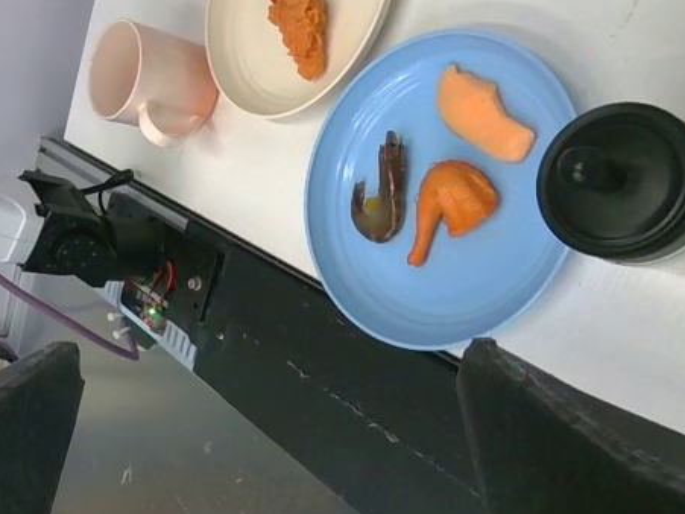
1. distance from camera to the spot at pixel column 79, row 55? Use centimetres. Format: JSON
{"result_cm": 81.6}
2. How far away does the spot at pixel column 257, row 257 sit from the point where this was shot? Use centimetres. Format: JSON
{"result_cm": 55.8}
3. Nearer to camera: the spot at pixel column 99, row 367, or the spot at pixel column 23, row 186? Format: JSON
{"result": "spot at pixel column 23, row 186"}
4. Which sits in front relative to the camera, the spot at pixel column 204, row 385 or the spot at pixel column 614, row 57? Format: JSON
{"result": "spot at pixel column 614, row 57"}
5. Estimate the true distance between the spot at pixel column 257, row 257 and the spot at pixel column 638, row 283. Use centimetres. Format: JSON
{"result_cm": 30.1}
